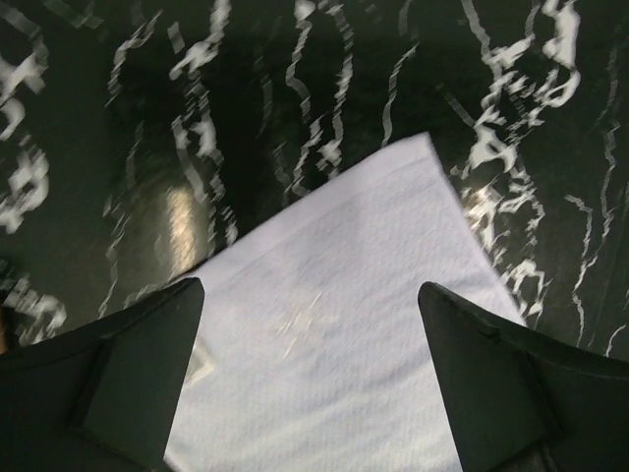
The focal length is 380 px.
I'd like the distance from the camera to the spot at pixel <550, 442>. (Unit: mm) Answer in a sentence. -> From the viewpoint of this photo, the spot at pixel <550, 442> is 68 millimeters away.
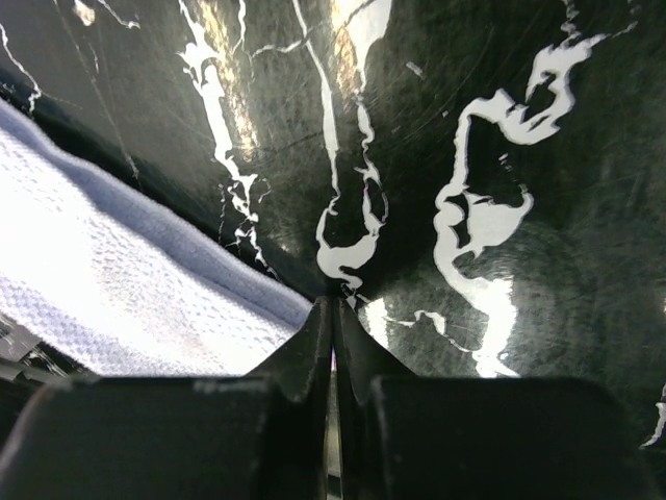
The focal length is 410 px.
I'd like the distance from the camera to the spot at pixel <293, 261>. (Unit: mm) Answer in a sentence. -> From the viewpoint of this photo, the spot at pixel <293, 261> is 145 millimeters away.
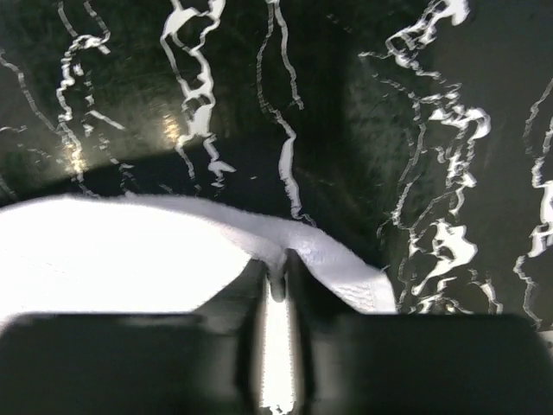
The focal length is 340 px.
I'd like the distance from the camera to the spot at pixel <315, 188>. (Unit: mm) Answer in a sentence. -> From the viewpoint of this photo, the spot at pixel <315, 188> is 190 millimeters away.
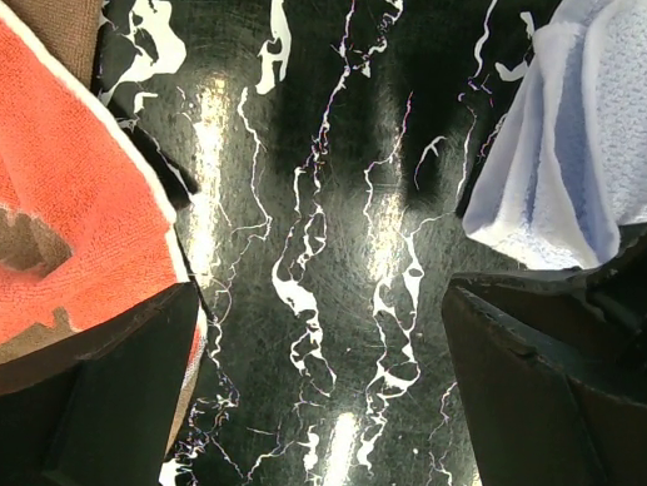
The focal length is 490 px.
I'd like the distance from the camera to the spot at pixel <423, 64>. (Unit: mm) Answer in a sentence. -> From the viewpoint of this photo, the spot at pixel <423, 64> is 217 millimeters away.
